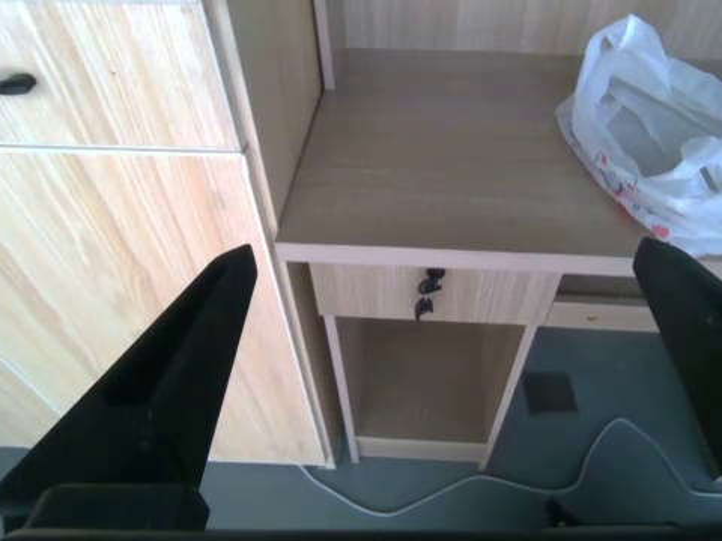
Input: How far is the surface at (593, 209) from the surface at (406, 447)? I need it in mm. Roughly is fine. Format: JSON
Output: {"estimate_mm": 600}
Input: Distance of the surface at (20, 302) from the lens? I need it in mm. Roughly is fine. Format: JSON
Output: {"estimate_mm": 608}
Input: Find the distance between the surface at (53, 209) and the camera. I need it in mm. Roughly is fine. Format: JSON
Output: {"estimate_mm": 493}
Input: Could you estimate how far the surface at (406, 447) is from the camera? I need it in mm. Roughly is fine. Format: JSON
Output: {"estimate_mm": 932}
